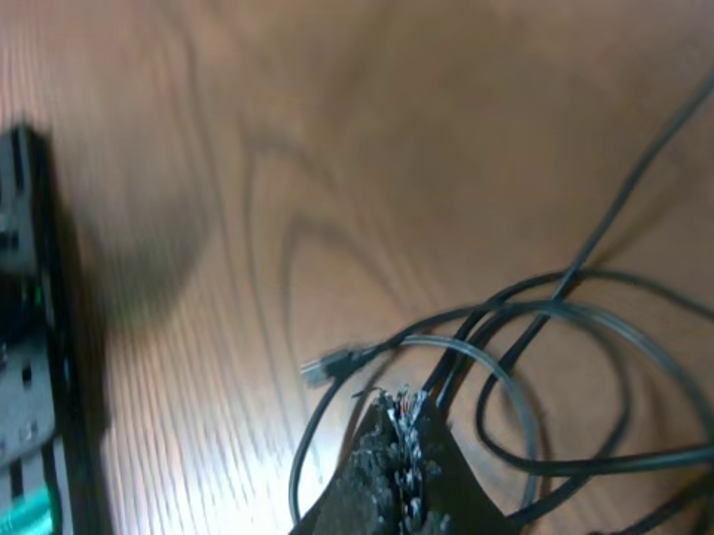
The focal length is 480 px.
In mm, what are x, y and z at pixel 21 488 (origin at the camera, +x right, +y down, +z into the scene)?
(-184, 122, 278)

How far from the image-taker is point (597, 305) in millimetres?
249

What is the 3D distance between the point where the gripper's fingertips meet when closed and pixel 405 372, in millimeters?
171

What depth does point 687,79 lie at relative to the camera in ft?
0.962

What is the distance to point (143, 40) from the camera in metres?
0.482

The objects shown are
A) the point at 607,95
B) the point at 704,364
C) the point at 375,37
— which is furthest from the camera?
the point at 375,37

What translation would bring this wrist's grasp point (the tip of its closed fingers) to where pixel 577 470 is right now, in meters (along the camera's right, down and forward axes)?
(0.097, 0.061, 0.124)

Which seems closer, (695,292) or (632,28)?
(695,292)

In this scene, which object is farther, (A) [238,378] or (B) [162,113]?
(B) [162,113]

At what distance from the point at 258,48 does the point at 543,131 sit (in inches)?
10.31

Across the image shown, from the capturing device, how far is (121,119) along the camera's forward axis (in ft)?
1.427

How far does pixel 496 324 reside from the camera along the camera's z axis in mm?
260

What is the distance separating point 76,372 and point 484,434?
0.260 m

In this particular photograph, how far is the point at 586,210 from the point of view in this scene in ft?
0.900

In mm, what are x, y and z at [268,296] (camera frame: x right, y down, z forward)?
(-55, 18, 310)

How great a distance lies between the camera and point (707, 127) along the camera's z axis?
0.275 m

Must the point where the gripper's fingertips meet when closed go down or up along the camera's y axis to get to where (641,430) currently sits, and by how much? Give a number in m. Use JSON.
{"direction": "down", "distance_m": 0.043}

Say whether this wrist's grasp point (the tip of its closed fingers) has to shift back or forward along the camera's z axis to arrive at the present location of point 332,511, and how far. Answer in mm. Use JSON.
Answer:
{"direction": "back", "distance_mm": 32}

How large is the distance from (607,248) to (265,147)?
0.249 meters

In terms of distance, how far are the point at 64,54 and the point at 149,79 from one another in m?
0.133

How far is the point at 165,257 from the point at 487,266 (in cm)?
22.1

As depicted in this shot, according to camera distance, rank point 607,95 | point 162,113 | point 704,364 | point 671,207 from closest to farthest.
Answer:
point 704,364
point 671,207
point 607,95
point 162,113

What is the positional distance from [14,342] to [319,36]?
1.046 feet

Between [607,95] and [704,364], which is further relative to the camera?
[607,95]

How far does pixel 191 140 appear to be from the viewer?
0.397 metres

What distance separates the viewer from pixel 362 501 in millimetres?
63

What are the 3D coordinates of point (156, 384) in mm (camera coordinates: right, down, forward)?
(-122, 72, 305)
